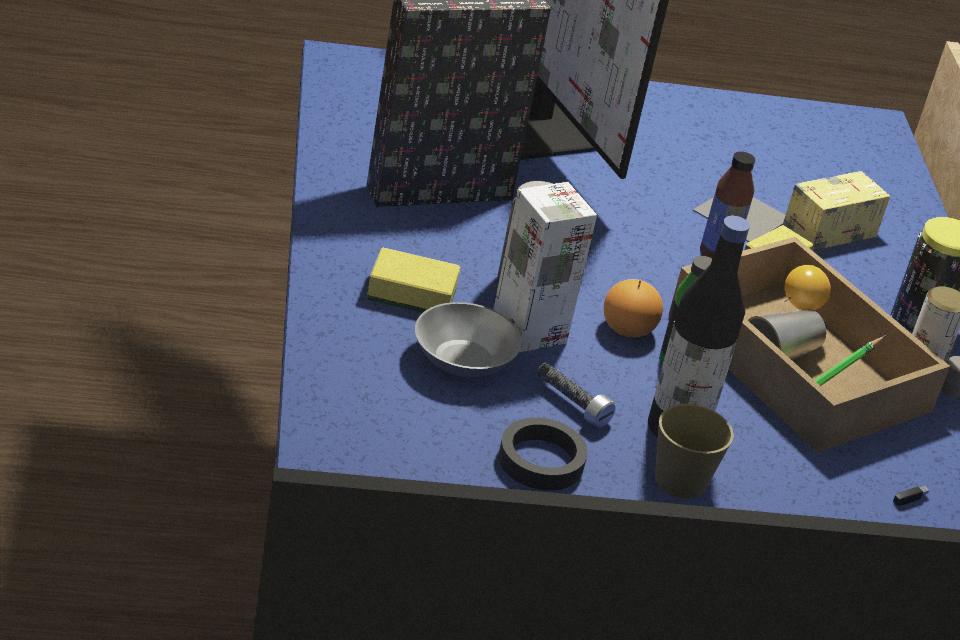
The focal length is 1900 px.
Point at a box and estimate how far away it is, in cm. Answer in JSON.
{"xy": [544, 263], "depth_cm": 231.0}
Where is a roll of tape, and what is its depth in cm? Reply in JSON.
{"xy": [539, 473], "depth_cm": 217.1}
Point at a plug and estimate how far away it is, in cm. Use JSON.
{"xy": [910, 495], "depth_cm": 226.3}
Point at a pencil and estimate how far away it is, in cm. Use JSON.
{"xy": [848, 361], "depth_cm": 239.8}
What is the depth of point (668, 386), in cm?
225.4
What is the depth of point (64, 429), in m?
3.462
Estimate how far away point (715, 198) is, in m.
2.585
